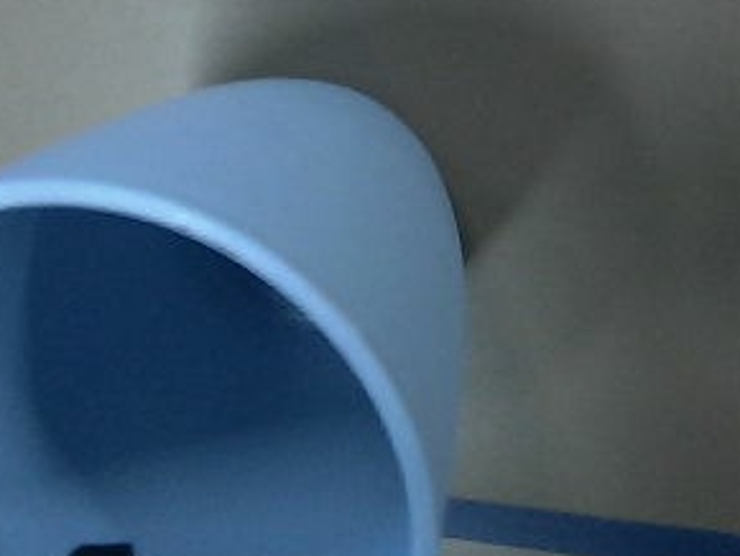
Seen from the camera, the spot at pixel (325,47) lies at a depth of 22cm.
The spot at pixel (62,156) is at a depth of 15cm.
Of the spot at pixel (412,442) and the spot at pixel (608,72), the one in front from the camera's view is the spot at pixel (412,442).
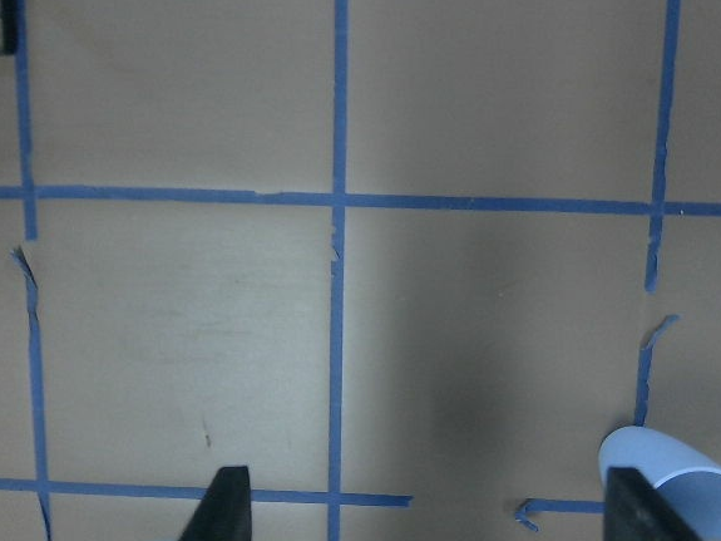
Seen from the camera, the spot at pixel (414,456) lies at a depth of 46cm.
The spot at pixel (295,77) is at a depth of 43cm.
